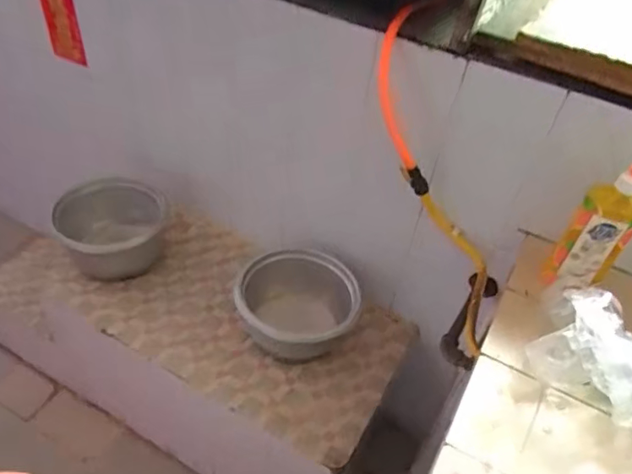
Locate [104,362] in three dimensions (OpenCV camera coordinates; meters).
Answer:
(-0.572, 0.340, 1.373)

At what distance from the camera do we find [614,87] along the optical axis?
0.690m

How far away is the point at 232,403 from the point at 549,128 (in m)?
0.748

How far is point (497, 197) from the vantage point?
956mm

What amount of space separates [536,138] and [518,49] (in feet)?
0.543

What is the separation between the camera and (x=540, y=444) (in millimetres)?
610

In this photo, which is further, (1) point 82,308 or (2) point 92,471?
(2) point 92,471

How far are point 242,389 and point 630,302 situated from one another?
0.714 meters

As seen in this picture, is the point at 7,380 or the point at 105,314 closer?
the point at 105,314

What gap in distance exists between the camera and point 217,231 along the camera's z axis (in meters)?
1.366

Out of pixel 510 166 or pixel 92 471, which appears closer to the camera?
pixel 510 166

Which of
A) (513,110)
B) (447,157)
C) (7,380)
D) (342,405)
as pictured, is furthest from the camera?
(7,380)

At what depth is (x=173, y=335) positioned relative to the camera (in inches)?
43.65

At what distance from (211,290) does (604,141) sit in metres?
0.848

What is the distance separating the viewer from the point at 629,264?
2.681ft

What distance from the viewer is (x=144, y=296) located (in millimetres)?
1167

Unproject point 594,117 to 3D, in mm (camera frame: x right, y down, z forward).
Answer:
(418, -178, 789)

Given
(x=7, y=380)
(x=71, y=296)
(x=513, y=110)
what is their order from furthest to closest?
(x=7, y=380) > (x=71, y=296) > (x=513, y=110)

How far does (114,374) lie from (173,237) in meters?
0.426

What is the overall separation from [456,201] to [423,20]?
0.331 metres

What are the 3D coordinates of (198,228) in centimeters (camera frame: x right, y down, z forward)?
(-31.5, -2.1, 137.5)

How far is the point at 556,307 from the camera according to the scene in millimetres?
683

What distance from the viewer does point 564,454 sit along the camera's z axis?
60.7cm
